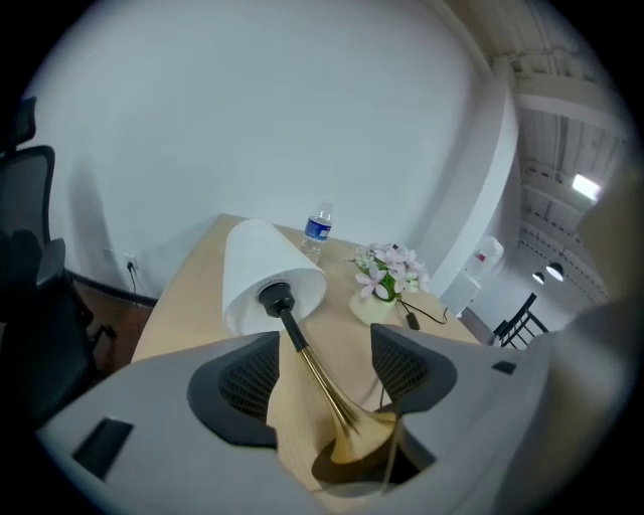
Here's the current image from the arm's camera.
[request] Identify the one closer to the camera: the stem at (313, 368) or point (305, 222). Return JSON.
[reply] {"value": "stem at (313, 368)"}
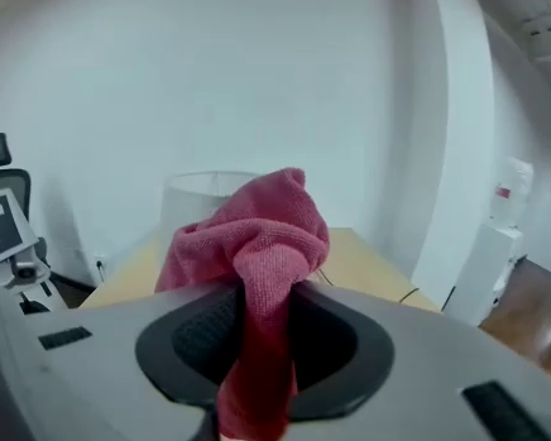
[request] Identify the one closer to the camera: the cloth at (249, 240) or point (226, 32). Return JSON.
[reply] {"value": "cloth at (249, 240)"}
